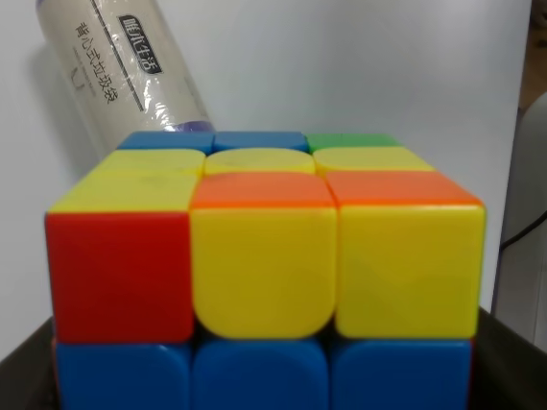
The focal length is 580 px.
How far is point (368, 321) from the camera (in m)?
0.074
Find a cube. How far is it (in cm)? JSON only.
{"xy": [264, 285], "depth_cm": 7.4}
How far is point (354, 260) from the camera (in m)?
0.073
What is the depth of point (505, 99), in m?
0.355
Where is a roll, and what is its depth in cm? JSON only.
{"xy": [120, 55], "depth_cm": 27.1}
